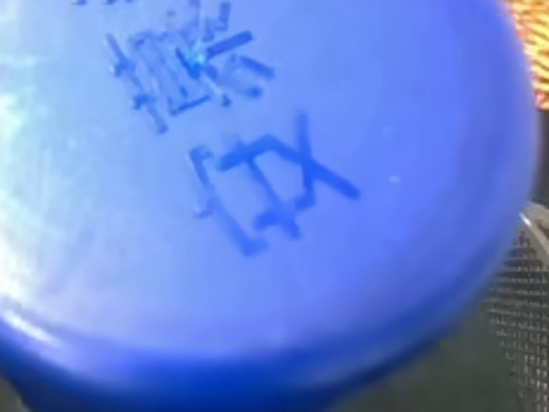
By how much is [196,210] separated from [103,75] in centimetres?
1.2

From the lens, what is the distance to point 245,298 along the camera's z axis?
49 millimetres

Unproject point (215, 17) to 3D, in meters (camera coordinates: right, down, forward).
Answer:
(-0.005, -0.014, 0.058)

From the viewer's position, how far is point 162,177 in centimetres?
5.2

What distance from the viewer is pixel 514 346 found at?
0.121 metres

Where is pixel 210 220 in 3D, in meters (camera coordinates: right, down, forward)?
(-0.004, 0.001, 0.051)

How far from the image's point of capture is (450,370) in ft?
0.758

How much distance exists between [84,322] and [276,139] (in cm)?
1.8

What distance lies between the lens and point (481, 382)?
231 mm

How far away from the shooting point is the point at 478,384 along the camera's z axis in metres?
0.231

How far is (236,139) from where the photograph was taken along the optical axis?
0.176ft

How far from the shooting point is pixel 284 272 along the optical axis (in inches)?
1.98

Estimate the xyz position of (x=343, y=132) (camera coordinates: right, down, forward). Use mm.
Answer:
(4, -5, 55)

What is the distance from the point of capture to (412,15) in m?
0.061

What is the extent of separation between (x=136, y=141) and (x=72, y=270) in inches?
0.40
